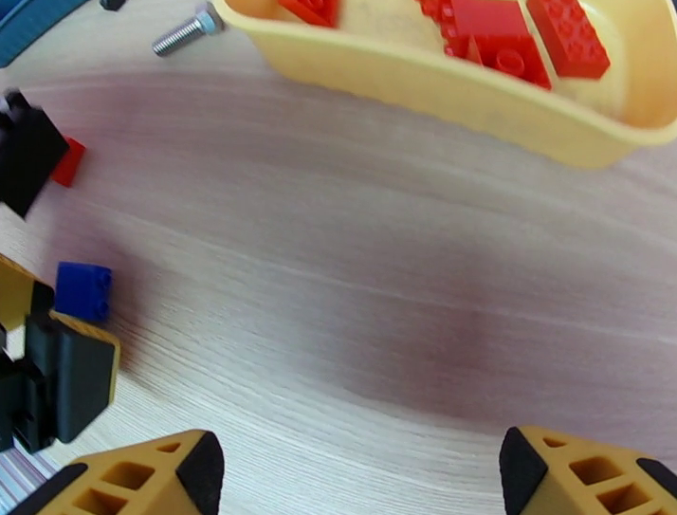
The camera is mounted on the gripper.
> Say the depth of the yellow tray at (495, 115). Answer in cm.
15.4 cm
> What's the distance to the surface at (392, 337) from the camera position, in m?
0.179 m
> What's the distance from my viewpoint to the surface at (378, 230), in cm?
18.8 cm
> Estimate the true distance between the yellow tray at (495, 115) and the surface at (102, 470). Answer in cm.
18.3 cm
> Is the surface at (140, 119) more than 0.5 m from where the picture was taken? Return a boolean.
false
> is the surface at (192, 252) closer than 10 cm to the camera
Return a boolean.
false
